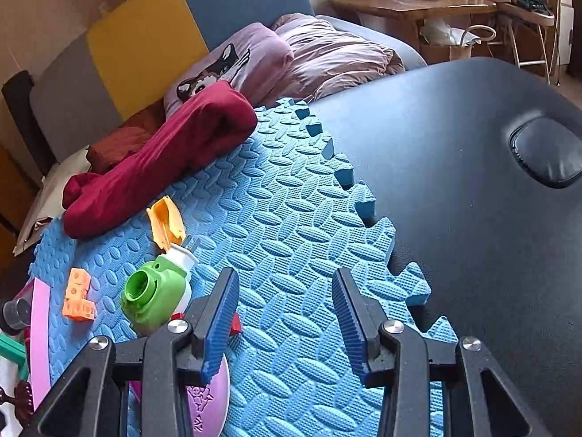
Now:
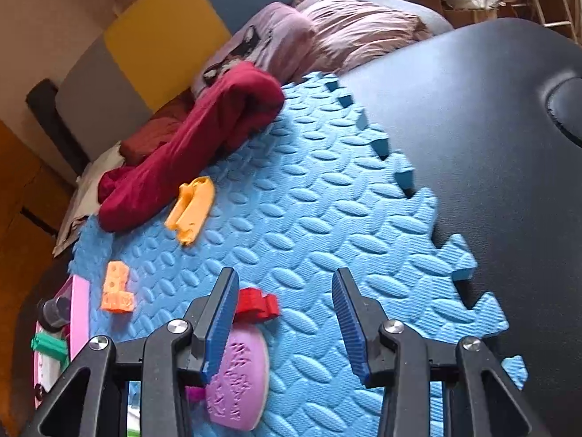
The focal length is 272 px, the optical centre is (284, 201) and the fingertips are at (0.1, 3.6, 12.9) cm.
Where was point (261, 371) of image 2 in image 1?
[223, 385]
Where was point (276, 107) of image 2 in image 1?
[247, 130]
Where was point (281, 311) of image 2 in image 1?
[242, 328]
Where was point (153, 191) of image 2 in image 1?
[119, 201]
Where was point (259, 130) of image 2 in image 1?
[228, 151]
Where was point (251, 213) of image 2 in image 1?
[215, 232]
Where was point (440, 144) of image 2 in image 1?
[403, 177]
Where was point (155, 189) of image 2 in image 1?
[121, 200]
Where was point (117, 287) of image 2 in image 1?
[78, 294]
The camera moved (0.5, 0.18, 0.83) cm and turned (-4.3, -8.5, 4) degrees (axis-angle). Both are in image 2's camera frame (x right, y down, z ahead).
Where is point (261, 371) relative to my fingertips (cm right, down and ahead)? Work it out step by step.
Same point in image 1: (223, 385)
Lens distortion: too large to triangulate
Depth by eye ~ 14.1 cm
Right of the camera ~ -1.4 cm
Down from the camera ~ 10.2 cm
Offset = (right, down, depth) - fingertips = (-1.4, 10.2, 14.1) - (0.1, 3.6, 12.9) = (-1.5, 6.6, 1.2) cm
If I closed now, would that point be between the fingertips? no
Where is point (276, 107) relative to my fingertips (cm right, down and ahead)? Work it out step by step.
Same point in image 1: (247, 130)
Lens distortion: small
Without the rotation = (247, 130) rotated by (4.3, 8.5, -4) degrees = (282, 110)
Parallax in x = 282 - 276 = 6 px, too small to triangulate
Depth by eye ~ 29.6 cm
Right of the camera ~ -0.9 cm
Down from the camera ~ -10.6 cm
Offset = (right, down, depth) - fingertips = (-0.9, -10.6, 29.6) - (0.1, 3.6, 12.9) = (-1.0, -14.2, 16.7) cm
If I closed now, would that point be between the fingertips? no
